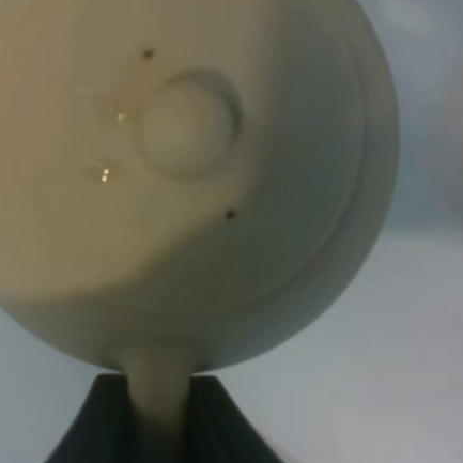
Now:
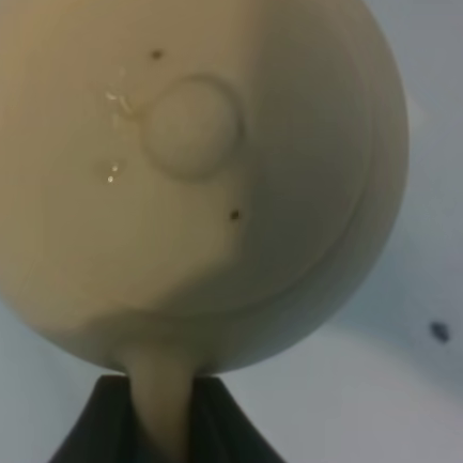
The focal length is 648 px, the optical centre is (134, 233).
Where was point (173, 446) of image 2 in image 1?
moved
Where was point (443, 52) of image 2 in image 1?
out of view
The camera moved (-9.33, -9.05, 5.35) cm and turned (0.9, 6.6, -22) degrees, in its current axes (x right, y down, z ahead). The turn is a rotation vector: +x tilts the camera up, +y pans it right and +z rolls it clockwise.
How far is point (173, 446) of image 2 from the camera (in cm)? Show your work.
In image 1: it moved, so can't triangulate
Depth by eye ≈ 10.0 cm
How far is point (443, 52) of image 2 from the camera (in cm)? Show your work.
In image 1: out of view, so can't triangulate
Depth by eye ≈ 17.6 cm
